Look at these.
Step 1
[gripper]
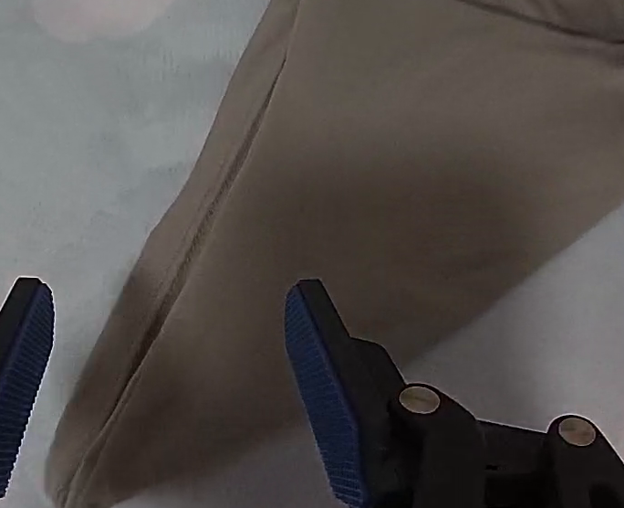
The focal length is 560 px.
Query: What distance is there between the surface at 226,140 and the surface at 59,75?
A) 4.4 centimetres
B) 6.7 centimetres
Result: B) 6.7 centimetres
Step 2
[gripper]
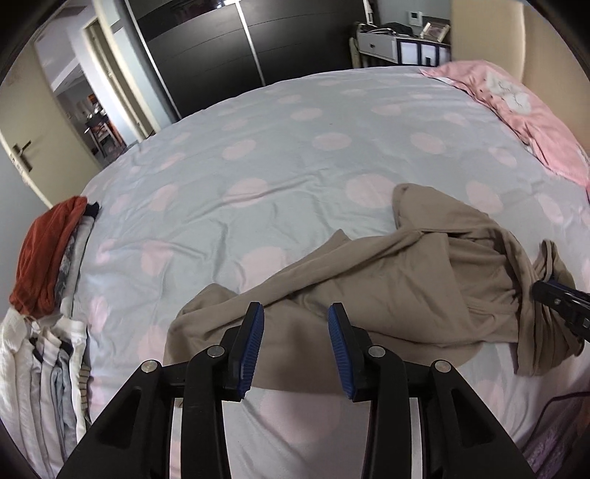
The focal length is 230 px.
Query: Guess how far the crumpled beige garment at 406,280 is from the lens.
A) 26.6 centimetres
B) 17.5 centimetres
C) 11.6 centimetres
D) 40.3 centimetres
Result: B) 17.5 centimetres
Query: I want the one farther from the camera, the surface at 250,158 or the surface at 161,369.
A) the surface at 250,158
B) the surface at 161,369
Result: A) the surface at 250,158
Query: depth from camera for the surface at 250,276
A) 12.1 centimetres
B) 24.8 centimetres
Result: B) 24.8 centimetres
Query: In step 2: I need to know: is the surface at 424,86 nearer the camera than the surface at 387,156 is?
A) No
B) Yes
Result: A) No
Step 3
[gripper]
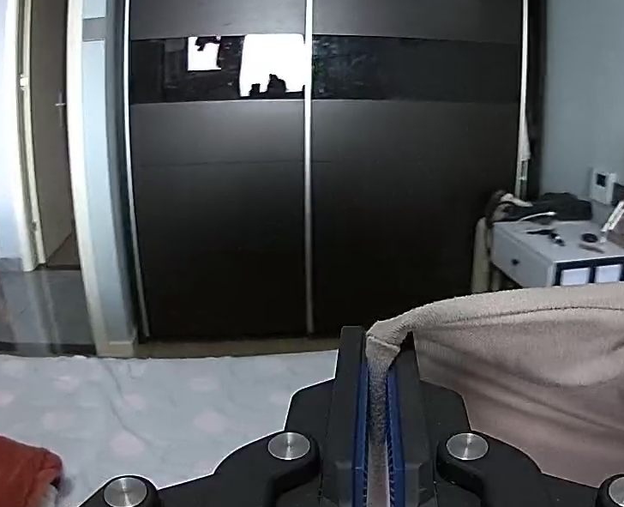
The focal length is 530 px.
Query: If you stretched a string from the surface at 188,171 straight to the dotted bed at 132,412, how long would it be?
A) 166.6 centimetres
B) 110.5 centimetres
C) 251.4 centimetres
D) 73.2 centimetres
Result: B) 110.5 centimetres
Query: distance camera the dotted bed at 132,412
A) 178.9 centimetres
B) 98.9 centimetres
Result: B) 98.9 centimetres
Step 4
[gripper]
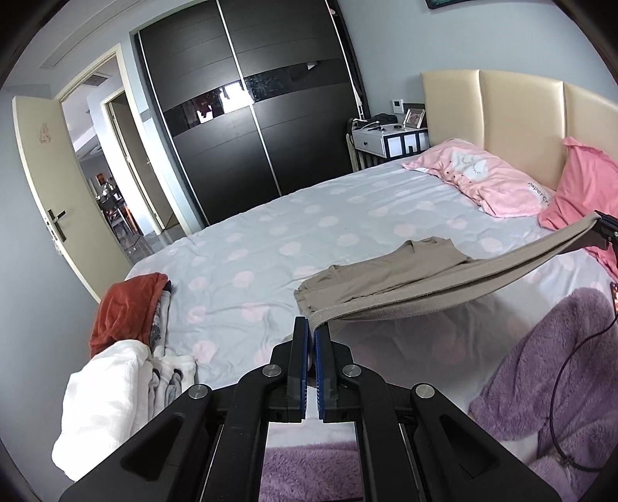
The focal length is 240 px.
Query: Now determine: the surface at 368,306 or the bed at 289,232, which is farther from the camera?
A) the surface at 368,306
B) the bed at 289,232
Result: B) the bed at 289,232
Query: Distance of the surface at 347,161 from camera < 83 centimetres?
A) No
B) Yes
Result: A) No
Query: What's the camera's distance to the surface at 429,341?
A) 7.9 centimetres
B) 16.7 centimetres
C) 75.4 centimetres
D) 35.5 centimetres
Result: D) 35.5 centimetres
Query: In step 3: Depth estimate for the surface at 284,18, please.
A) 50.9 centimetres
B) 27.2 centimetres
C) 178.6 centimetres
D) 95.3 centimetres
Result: C) 178.6 centimetres
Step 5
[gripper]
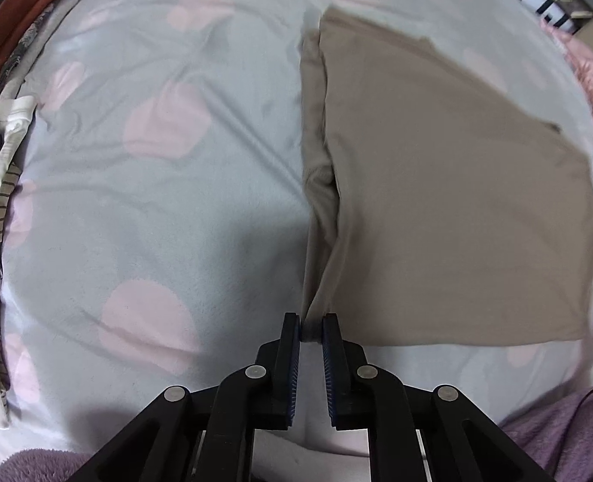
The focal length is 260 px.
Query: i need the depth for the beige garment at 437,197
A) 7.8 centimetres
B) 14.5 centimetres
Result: B) 14.5 centimetres
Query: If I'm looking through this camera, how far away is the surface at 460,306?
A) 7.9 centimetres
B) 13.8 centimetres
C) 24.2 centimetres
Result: B) 13.8 centimetres
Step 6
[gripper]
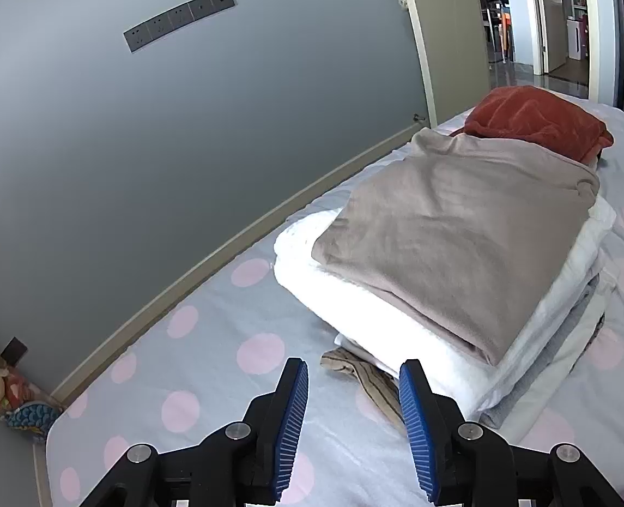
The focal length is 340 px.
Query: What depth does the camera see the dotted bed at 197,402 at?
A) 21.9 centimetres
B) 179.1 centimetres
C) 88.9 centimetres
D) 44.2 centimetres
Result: D) 44.2 centimetres
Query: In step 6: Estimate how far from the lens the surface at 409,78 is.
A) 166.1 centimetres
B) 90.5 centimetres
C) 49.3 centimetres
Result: A) 166.1 centimetres
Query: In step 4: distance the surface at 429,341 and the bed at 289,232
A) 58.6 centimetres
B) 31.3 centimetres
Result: A) 58.6 centimetres
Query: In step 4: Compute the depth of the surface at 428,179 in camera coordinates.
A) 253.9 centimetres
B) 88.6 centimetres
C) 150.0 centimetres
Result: B) 88.6 centimetres
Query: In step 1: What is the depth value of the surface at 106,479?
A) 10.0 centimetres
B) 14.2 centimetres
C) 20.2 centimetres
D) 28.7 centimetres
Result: B) 14.2 centimetres
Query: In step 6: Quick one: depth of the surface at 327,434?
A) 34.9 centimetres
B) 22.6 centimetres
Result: A) 34.9 centimetres
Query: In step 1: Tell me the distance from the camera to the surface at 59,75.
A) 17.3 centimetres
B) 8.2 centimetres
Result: A) 17.3 centimetres
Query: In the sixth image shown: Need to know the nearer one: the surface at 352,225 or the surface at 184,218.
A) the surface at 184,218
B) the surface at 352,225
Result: B) the surface at 352,225
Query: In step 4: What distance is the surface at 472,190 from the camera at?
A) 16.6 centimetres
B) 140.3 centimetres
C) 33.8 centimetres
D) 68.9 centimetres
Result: D) 68.9 centimetres
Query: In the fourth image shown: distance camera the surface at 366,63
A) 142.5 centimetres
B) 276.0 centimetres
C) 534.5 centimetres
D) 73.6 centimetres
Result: A) 142.5 centimetres
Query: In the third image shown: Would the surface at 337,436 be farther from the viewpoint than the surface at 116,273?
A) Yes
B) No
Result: B) No
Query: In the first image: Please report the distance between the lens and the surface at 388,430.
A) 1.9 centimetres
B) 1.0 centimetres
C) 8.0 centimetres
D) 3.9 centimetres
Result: C) 8.0 centimetres
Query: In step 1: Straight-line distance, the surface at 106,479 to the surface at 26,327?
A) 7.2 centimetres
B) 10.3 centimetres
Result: A) 7.2 centimetres
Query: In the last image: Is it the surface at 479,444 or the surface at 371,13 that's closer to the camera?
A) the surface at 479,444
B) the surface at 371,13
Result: A) the surface at 479,444
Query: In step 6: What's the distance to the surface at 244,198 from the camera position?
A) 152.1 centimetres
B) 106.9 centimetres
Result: A) 152.1 centimetres
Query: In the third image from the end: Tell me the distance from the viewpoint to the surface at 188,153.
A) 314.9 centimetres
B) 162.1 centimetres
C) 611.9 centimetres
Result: B) 162.1 centimetres
